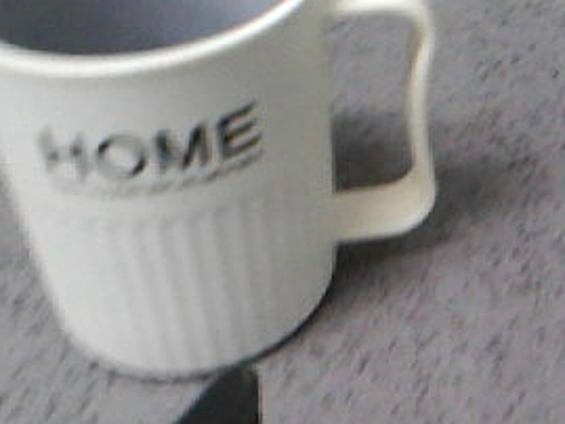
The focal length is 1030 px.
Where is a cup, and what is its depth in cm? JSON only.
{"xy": [133, 30], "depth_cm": 27.4}
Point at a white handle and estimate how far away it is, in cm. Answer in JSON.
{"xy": [377, 210], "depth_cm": 29.3}
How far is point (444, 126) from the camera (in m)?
0.345
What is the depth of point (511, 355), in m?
0.269
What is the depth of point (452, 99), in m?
0.356
